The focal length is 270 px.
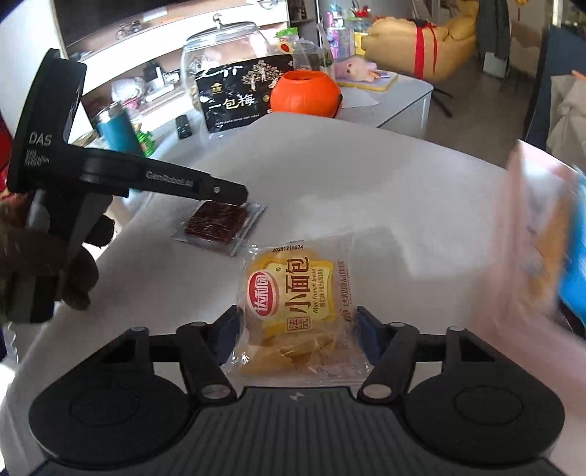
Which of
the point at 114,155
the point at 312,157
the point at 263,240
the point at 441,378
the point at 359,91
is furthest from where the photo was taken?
the point at 359,91

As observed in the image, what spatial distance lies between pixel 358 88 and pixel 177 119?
1.813 ft

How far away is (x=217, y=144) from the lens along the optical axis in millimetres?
564

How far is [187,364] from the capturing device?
65mm

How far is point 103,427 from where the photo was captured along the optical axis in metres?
0.036

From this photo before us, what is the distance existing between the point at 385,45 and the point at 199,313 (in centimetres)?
165.4

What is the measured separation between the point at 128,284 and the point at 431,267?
0.240 metres

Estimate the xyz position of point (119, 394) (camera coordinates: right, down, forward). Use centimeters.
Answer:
(-4.1, 3.4, 4.7)

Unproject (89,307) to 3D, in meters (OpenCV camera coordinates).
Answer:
(-0.181, 0.052, 0.184)

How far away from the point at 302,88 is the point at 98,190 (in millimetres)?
454

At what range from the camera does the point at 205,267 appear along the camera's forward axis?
0.201 m

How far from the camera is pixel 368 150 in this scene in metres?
0.281

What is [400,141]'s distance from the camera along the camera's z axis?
0.290m

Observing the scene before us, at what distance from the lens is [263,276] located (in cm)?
12.6

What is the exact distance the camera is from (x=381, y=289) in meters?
0.175

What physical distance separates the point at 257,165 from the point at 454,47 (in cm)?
158.1

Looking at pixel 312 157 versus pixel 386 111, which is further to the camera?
pixel 386 111

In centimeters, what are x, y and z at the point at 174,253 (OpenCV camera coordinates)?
(-10.2, 0.5, 21.4)

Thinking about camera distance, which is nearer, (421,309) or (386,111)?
(421,309)

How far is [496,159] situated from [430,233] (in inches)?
56.07

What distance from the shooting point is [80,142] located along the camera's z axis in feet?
1.388

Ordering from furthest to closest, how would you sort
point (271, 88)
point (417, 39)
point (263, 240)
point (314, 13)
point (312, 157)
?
point (314, 13)
point (417, 39)
point (271, 88)
point (312, 157)
point (263, 240)

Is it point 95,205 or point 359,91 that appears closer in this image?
point 95,205
